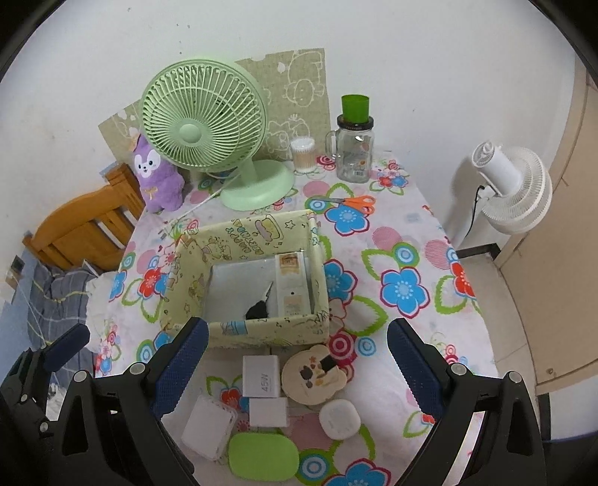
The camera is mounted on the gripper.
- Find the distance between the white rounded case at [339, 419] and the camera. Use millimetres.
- 220 mm.
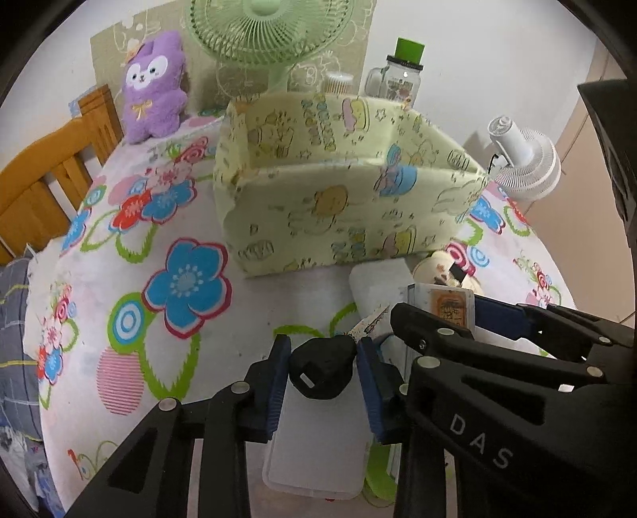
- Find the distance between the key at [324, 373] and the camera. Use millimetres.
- 108 mm.
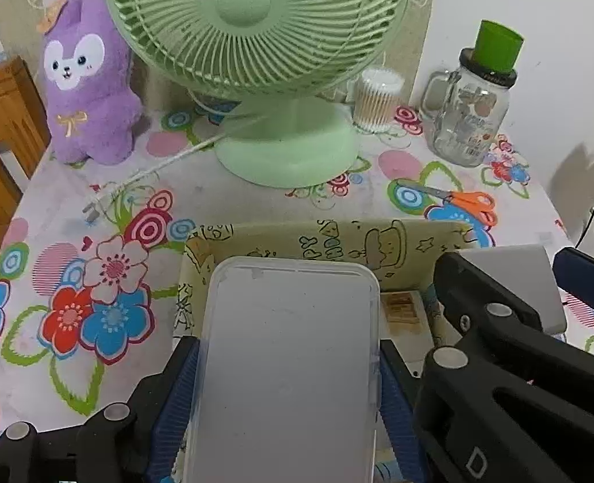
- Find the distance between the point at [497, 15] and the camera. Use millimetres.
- 379 mm.
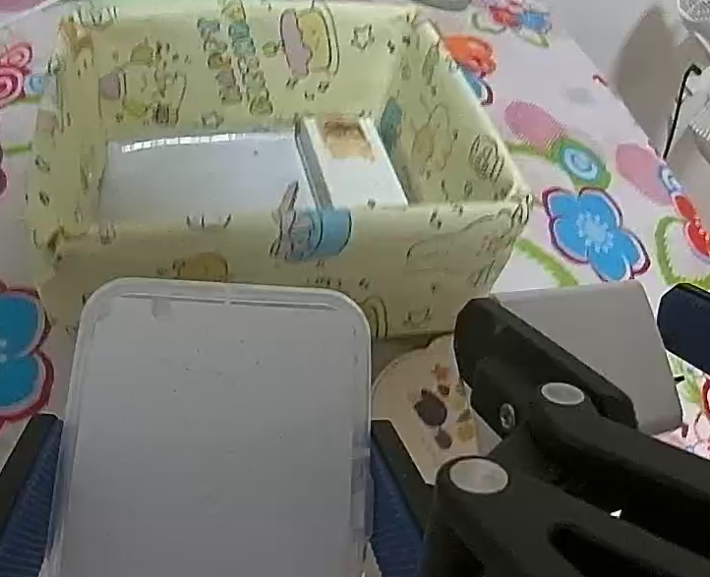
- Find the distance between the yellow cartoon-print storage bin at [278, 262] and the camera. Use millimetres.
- 217 mm.
